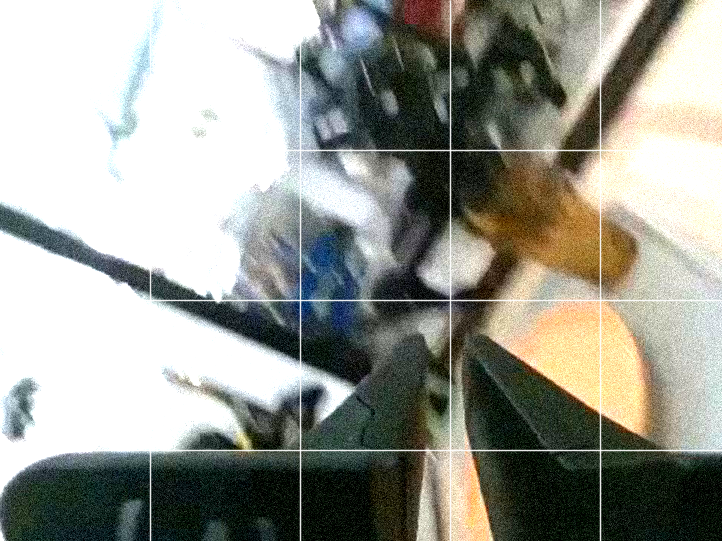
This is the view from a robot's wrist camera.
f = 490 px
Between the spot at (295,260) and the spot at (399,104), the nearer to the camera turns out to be the spot at (399,104).
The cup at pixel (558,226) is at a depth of 0.4 meters.
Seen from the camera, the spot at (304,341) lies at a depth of 0.8 meters.
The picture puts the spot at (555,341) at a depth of 0.5 meters.
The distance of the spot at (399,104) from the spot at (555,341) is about 0.3 meters.
